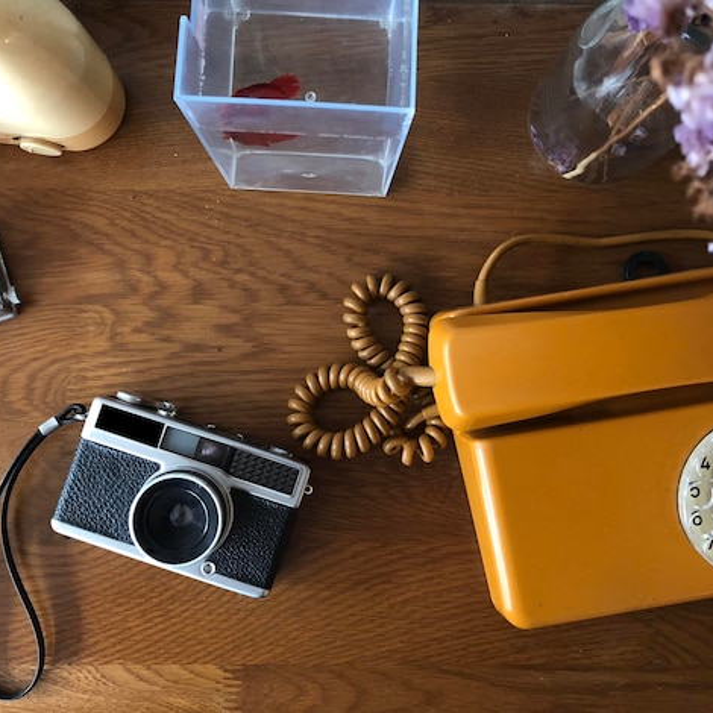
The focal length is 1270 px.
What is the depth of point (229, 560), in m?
0.627
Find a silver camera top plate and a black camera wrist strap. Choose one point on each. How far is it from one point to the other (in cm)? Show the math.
Silver camera top plate: pixel (194, 448), depth ~ 61.6 cm
Black camera wrist strap: pixel (9, 562), depth ~ 64.3 cm
Gap in the image plane ~ 11.5 cm
Depth gap = 64.3 - 61.6 = 2.7 cm
Straight-line distance = sqrt(gap in the image plane**2 + depth gap**2) = sqrt(11.5**2 + 2.7**2) = 11.8 cm
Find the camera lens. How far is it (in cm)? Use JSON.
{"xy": [178, 518], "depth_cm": 62.3}
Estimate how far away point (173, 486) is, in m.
0.610
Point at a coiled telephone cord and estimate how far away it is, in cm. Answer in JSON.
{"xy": [376, 384], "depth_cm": 63.3}
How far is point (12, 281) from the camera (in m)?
0.658
